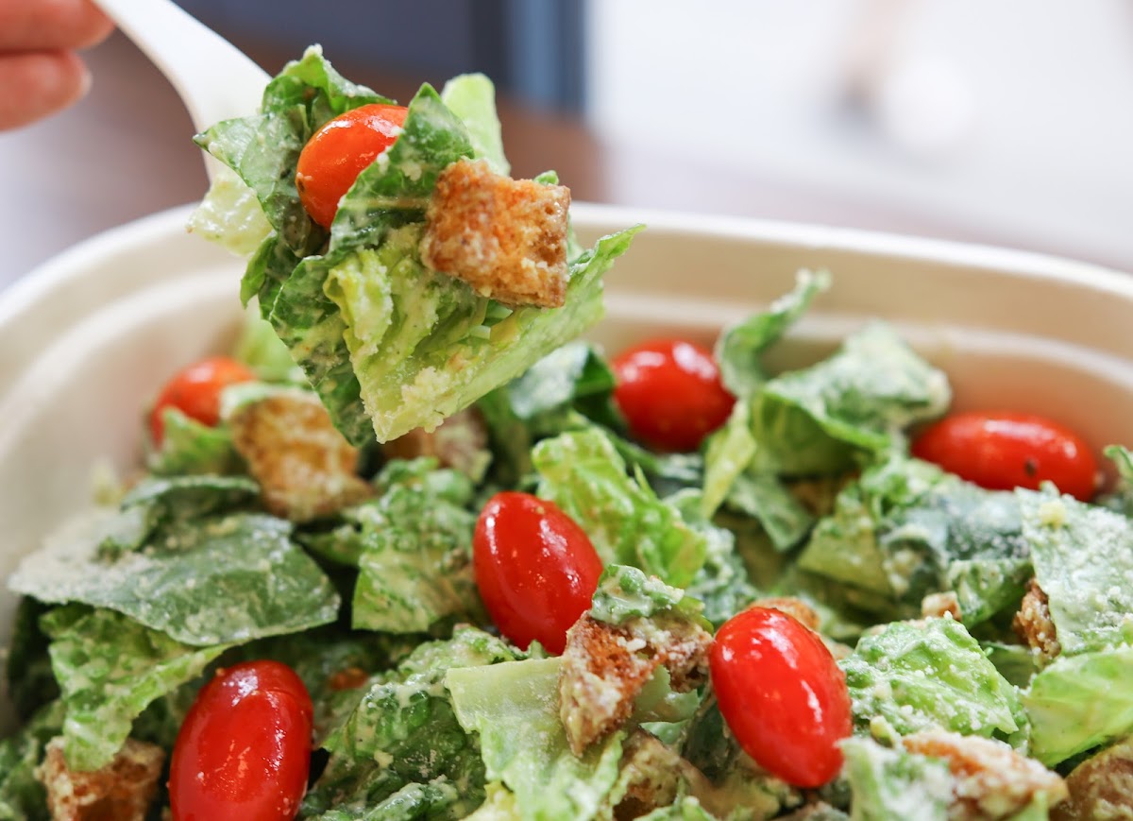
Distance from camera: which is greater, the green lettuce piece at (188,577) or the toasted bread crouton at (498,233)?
green lettuce piece
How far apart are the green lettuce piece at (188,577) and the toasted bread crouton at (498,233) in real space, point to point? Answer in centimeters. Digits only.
8.9
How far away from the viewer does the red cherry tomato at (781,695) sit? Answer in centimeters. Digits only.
23.4
